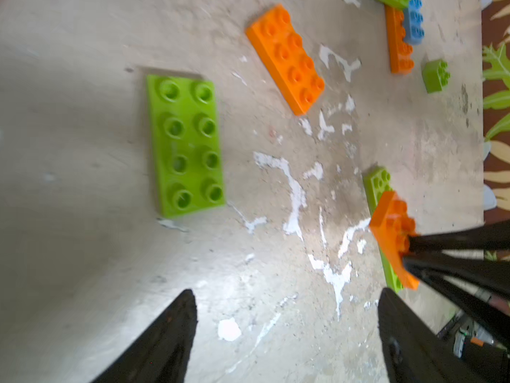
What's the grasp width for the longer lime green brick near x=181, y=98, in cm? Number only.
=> 3.1
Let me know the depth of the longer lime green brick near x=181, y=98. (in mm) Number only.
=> 119
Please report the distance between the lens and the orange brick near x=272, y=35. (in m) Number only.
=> 0.153
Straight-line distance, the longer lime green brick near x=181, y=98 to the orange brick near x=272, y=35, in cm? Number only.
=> 7.1
